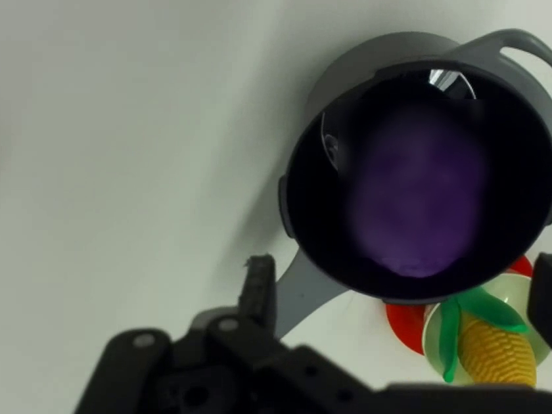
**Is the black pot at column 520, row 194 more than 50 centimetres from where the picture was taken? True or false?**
false

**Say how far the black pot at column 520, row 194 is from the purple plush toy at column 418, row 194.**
I get 4.4 centimetres.

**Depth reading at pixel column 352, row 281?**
The depth is 22.1 centimetres.

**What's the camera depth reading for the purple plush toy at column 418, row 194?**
21.3 centimetres.

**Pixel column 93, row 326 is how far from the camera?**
35.6 centimetres or so.

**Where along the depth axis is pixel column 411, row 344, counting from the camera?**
29.3 centimetres, roughly.

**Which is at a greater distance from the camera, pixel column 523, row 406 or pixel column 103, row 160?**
Pixel column 103, row 160 sits farther back.

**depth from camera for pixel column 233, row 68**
Its depth is about 27.1 centimetres.

